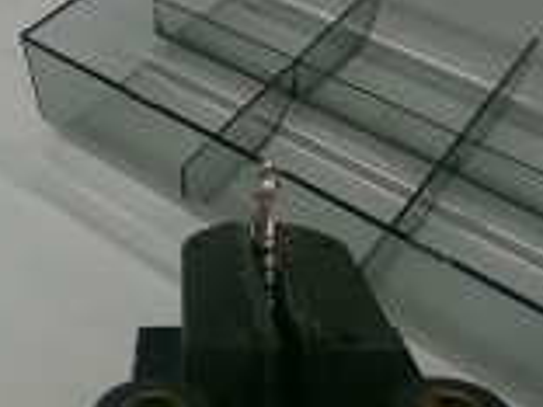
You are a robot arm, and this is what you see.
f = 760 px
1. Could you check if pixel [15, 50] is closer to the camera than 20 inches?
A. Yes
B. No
A
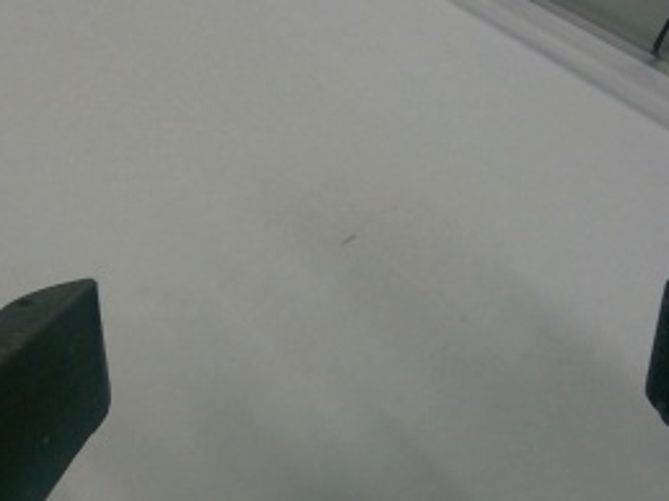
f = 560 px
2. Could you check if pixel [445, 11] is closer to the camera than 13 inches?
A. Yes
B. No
A
